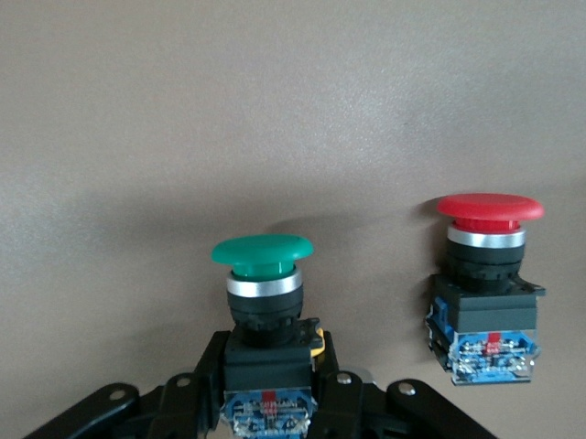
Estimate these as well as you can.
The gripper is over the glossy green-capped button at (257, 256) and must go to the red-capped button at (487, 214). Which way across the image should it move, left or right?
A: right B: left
A
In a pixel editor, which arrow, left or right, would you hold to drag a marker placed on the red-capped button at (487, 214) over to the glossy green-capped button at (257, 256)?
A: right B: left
B
